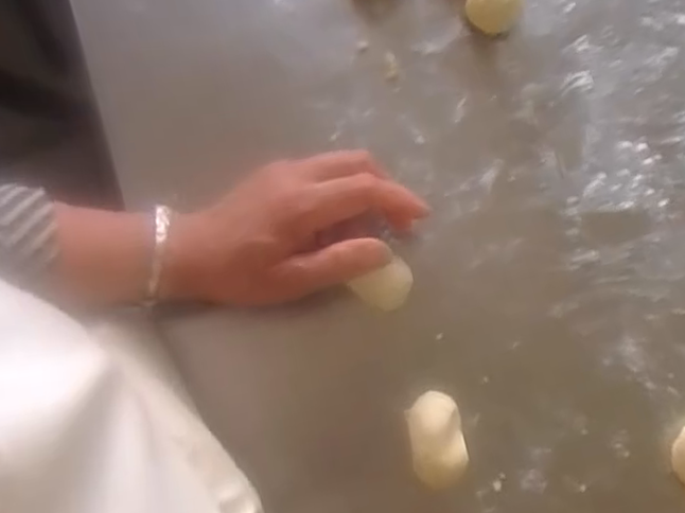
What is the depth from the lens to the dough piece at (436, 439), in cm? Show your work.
Opposite edges: (426, 391), (445, 487)
True size across the view ≈ 6.0 cm
Apparent size = sqrt((445 - 426)^2 + (487 - 391)^2) = 98 px
Focal length ≈ 710 px
Distance = focal length * true size / apparent size = 710 * 6.0 / 98 = 43.5 cm
